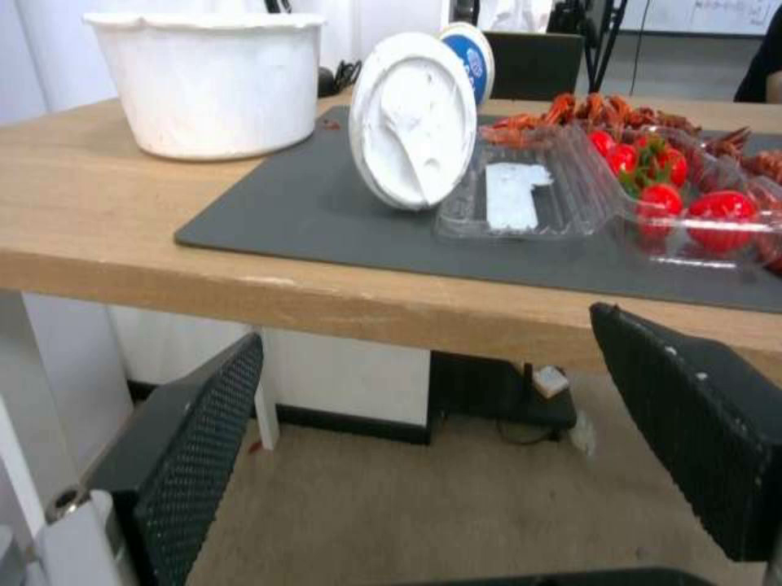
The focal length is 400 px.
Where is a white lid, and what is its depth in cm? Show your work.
Position in the image: (414, 119)
Edge pixels: (349, 120), (476, 120)
Apparent size = 476 - 349 = 127 px
Real size ≈ 8.5 cm
Distance = focal length * real size / apparent size = 400 * 8.5 / 127 = 26.8 cm
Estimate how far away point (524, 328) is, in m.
0.203
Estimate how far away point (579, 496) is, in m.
1.013
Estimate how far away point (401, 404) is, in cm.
110.4
